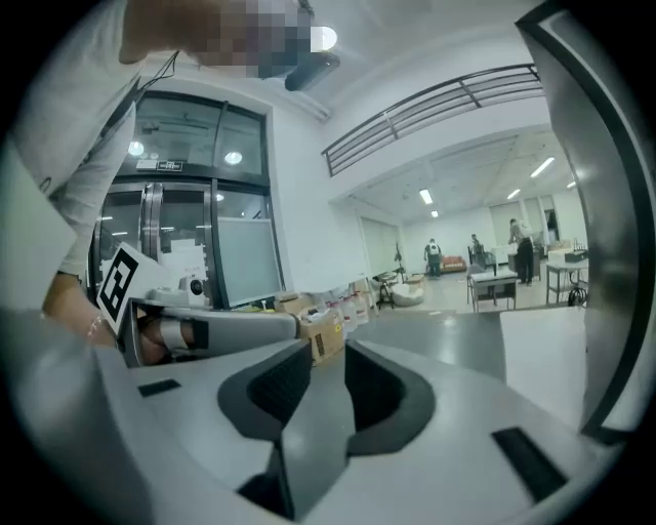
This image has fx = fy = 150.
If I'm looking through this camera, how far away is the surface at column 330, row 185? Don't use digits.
three hundred eight centimetres
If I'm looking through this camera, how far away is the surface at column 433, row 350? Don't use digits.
one hundred thirty-one centimetres
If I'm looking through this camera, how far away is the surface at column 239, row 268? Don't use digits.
two hundred five centimetres
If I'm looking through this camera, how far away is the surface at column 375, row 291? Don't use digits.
four hundred one centimetres
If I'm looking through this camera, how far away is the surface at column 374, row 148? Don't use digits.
two hundred fifty-one centimetres
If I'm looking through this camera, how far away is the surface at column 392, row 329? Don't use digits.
two hundred four centimetres
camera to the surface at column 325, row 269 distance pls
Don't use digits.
two hundred eighty-eight centimetres
